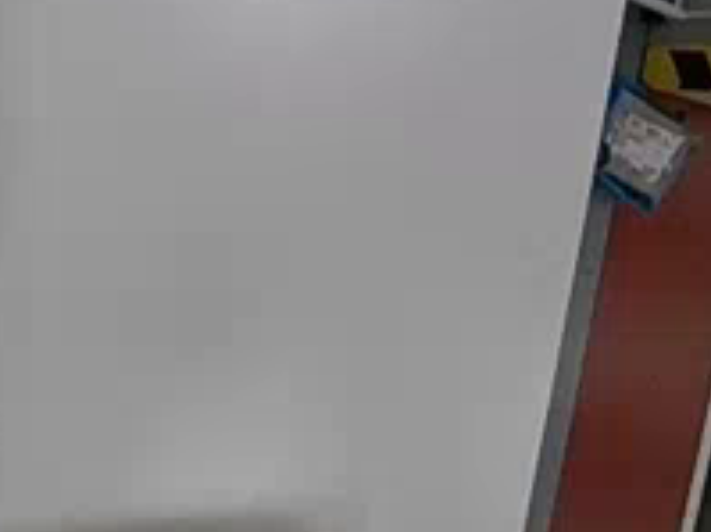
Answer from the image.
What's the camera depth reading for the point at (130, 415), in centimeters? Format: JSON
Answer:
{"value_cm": 26.4}
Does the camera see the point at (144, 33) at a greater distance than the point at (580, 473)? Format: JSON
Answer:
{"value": false}
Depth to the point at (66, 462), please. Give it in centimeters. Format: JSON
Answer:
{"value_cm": 25.1}
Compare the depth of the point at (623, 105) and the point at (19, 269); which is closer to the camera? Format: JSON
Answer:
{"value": "point at (19, 269)"}
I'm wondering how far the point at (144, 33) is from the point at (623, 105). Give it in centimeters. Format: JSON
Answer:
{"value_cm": 177.0}
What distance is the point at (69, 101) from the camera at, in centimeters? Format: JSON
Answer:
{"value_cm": 22.3}
